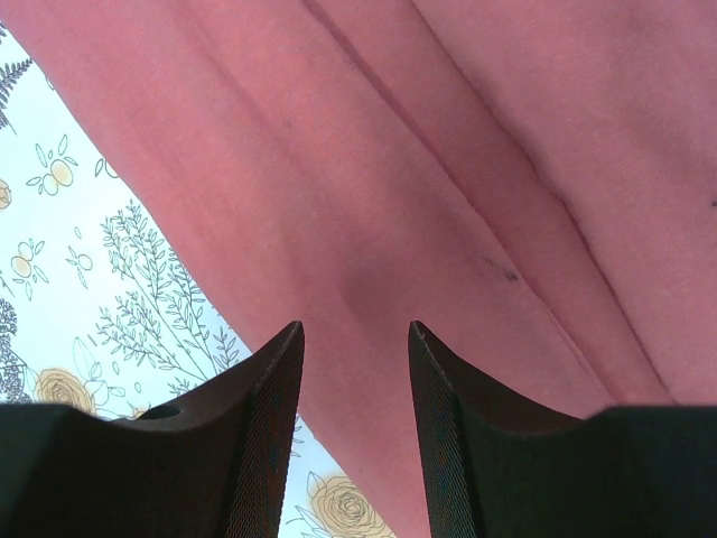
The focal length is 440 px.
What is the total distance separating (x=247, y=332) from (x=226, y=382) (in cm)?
11.3

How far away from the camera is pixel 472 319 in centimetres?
17.5

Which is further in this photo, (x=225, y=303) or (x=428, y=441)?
(x=225, y=303)

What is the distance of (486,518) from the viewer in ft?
0.21

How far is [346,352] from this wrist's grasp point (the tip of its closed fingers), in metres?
0.05

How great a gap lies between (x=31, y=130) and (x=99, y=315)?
0.301 ft

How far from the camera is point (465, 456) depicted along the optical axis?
0.220 feet

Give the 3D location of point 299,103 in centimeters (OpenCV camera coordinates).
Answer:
(-2.3, -6.5, 16.7)

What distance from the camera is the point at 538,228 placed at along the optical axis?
0.16 metres

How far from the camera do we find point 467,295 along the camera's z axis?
0.565 feet

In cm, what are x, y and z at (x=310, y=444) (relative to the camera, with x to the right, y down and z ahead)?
(-2.3, 8.2, 21.2)

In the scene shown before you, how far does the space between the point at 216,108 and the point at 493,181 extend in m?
0.11

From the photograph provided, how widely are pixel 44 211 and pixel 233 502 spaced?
20.7 cm

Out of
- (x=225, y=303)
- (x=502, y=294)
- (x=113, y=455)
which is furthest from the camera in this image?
(x=225, y=303)

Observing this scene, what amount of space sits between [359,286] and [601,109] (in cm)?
10.6

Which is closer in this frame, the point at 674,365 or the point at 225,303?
the point at 674,365

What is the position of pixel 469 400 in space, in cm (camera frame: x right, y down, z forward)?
(2.1, 2.4, 8.2)

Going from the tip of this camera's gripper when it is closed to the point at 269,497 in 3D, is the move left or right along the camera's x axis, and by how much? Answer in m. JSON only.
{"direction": "left", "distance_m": 0.018}

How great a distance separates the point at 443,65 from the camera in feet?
0.50

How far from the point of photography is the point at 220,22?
6.53 inches

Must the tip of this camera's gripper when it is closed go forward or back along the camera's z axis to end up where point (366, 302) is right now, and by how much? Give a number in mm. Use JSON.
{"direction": "forward", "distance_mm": 34}

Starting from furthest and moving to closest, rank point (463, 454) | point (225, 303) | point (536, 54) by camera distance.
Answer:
point (225, 303) → point (536, 54) → point (463, 454)

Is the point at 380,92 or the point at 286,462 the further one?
the point at 380,92

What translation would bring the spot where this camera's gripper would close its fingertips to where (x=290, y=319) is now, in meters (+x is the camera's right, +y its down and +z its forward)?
(-0.029, 0.001, 0.045)

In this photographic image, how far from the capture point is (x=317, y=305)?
7.45 inches

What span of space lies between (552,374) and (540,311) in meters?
0.03

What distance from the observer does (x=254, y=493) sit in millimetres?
81
